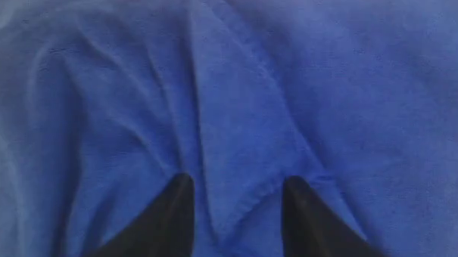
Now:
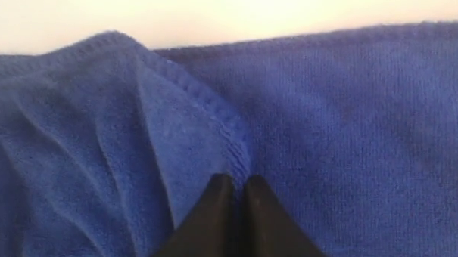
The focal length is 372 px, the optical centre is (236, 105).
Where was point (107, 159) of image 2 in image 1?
[160, 76]
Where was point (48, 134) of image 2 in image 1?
[107, 53]
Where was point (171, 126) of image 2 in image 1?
[219, 48]
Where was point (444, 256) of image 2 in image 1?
[442, 160]
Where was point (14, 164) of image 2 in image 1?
[75, 78]
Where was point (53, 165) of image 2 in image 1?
[111, 80]
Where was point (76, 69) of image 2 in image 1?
out of view
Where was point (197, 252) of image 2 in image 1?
on the gripper
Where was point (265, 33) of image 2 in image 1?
out of view
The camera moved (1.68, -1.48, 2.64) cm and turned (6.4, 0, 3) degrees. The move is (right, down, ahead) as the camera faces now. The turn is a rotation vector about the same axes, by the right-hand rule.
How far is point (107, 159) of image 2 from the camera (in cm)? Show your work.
In image 1: (160, 76)
Lens distortion: small
Without the rotation = (160, 76) rotated by (-6.4, 0, -3) degrees = (160, 122)
Parallax in x = 160 - 107 = 53 px
Pixels from centre = 160 - 236 = -76 px
Depth = (focal length * move right - pixels from centre * move ahead) / parallax = (372 * 1.68 - (-76) * 2.64) / 53 = (624.96 - (-200.64)) / 53 = 825.6 / 53 = 15.6 cm
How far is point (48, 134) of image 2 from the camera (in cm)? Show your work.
In image 1: (107, 53)
Lens distortion: small
Without the rotation = (107, 53) rotated by (-6.4, 0, -3) degrees = (107, 102)
Parallax in x = 107 - 48 = 59 px
Pixels from centre = 107 - 236 = -129 px
Depth = (focal length * move right - pixels from centre * move ahead) / parallax = (372 * 1.68 - (-129) * 2.64) / 59 = (624.96 - (-340.56)) / 59 = 965.52 / 59 = 16.4 cm
